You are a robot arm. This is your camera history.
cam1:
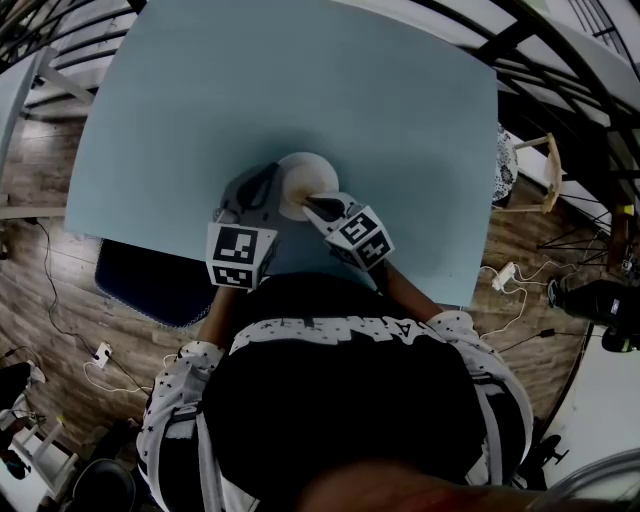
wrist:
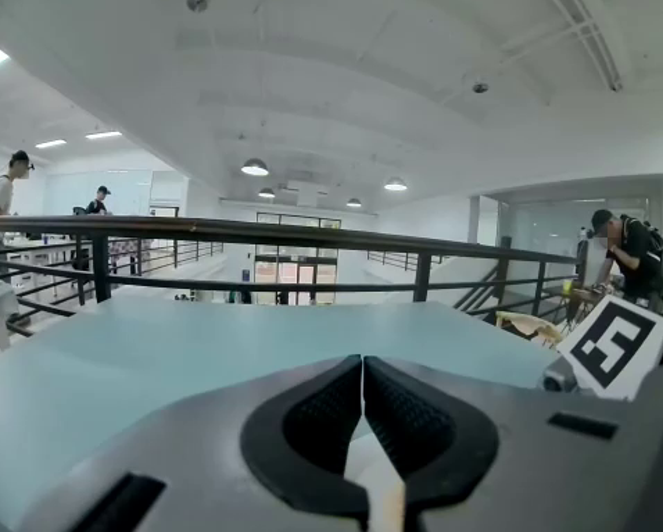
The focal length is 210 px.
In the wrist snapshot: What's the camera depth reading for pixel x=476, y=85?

I'd estimate 1.55 metres.

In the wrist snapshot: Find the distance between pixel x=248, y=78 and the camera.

Looks like 2.61 metres.

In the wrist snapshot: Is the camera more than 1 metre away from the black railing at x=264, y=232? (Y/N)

N.

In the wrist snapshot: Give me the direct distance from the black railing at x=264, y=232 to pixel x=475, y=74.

Approximately 3.70 metres.

